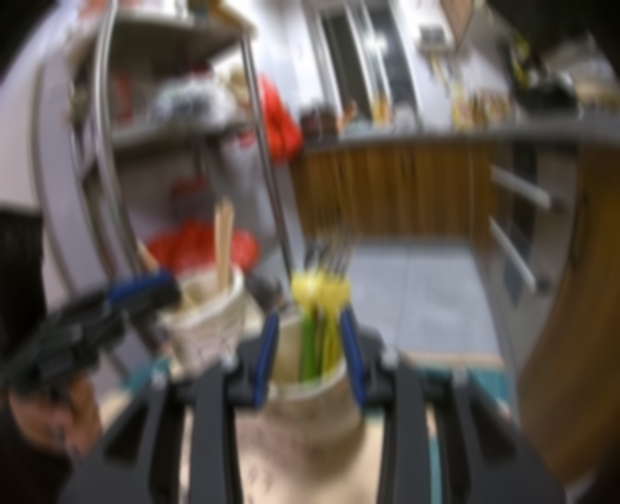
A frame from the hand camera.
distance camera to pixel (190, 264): 56 centimeters
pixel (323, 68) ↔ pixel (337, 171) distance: 113 centimeters
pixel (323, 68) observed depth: 163 centimeters
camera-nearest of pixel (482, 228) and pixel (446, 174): pixel (482, 228)
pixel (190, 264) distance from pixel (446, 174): 138 centimeters
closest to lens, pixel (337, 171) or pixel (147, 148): pixel (147, 148)
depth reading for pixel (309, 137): 152 centimeters
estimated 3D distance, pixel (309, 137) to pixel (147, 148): 113 centimeters
